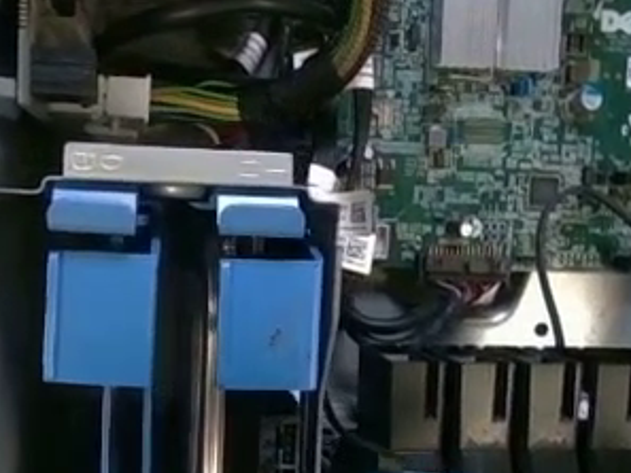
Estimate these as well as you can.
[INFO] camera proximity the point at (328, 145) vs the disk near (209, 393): The disk near (209, 393)
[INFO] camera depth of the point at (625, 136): 32.9 cm
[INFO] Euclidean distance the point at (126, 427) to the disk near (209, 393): 3.6 cm
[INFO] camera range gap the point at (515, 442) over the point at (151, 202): 7.0 cm
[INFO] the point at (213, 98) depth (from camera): 23.0 cm
